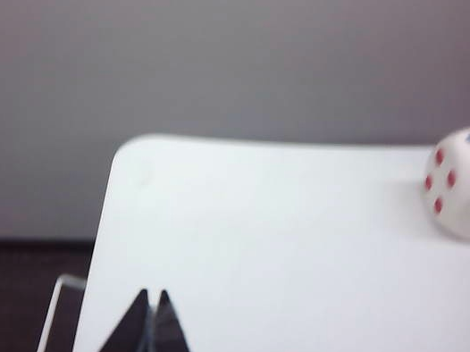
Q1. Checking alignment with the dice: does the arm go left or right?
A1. right

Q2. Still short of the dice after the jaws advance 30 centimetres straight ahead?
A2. no

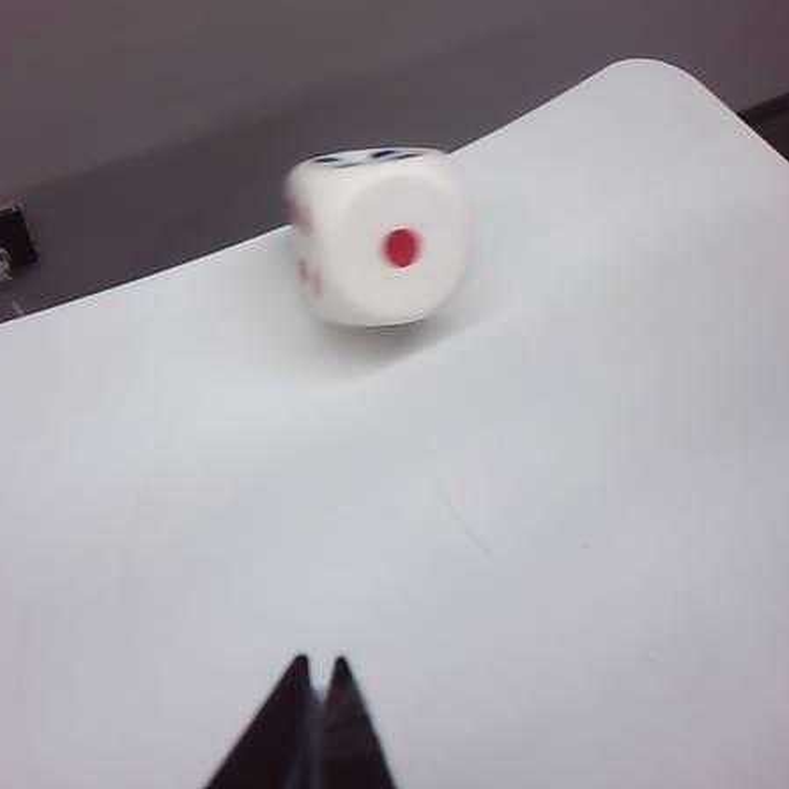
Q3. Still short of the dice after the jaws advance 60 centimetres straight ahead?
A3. no

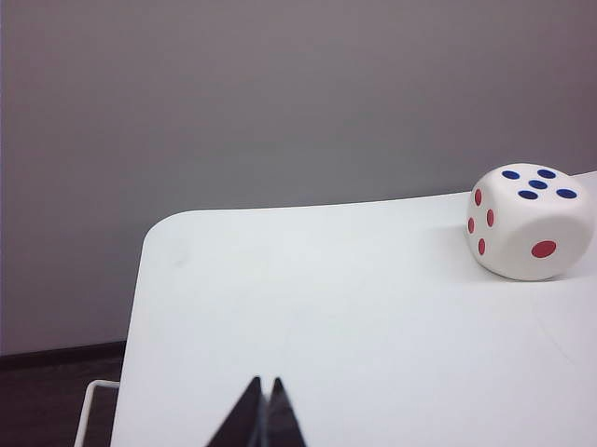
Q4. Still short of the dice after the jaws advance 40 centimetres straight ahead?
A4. no

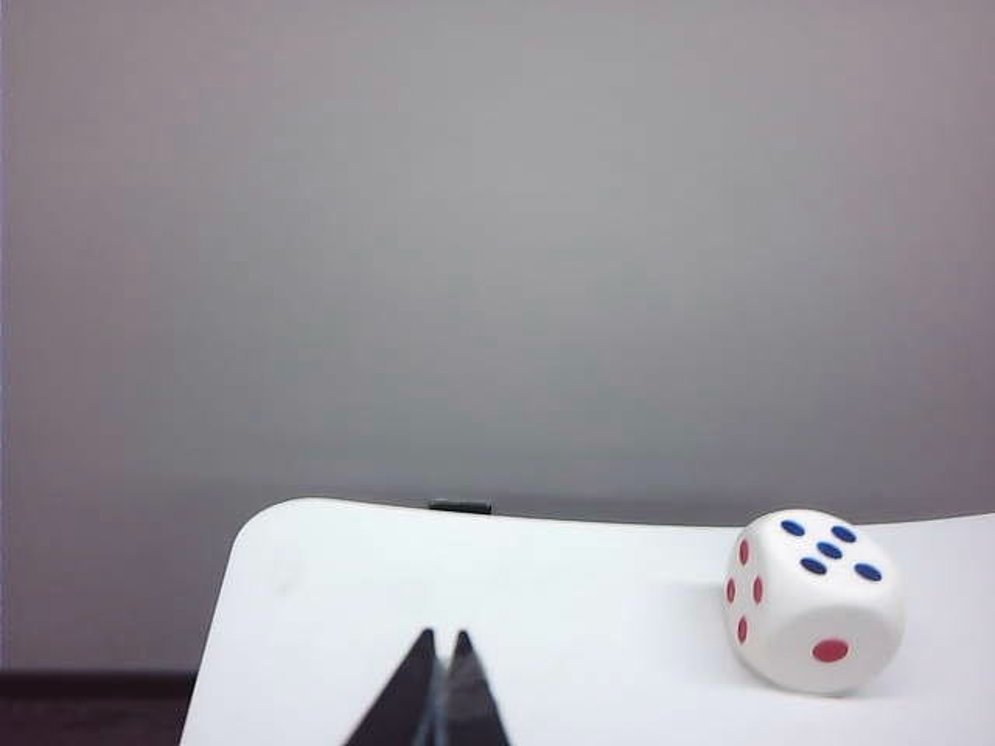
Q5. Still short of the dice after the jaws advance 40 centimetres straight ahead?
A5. no

